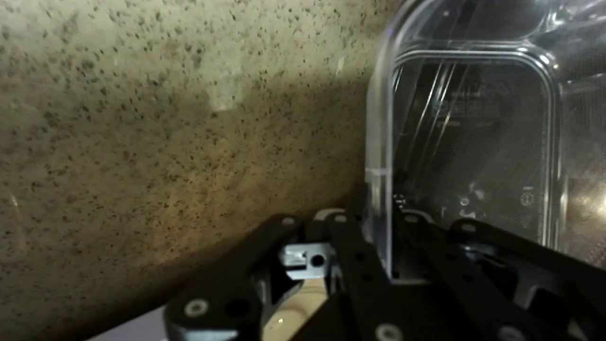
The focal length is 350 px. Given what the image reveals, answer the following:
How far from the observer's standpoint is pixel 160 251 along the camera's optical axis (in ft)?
0.936

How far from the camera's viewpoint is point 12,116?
17.4 centimetres

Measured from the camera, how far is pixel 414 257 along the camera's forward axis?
0.357ft

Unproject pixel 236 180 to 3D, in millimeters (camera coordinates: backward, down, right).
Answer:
(-296, 8, -58)

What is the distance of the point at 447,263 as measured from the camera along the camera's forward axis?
9.5cm

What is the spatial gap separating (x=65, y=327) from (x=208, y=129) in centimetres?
18.9

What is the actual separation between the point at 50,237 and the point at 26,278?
0.033 m

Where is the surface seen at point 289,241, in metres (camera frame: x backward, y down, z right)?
(-0.113, 0.023, -0.005)

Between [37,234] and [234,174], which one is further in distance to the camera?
[234,174]

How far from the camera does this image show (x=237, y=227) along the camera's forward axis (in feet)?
1.079

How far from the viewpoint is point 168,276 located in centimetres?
30.7

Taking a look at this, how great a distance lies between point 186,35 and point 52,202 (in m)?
0.129

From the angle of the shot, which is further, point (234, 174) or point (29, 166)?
point (234, 174)

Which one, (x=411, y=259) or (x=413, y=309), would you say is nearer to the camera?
(x=413, y=309)

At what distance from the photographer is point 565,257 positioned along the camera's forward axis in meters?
0.105

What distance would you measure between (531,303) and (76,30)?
22.1 centimetres

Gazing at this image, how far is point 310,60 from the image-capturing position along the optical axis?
0.274 meters

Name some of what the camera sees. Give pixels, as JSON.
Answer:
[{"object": "box", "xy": [473, 142]}]
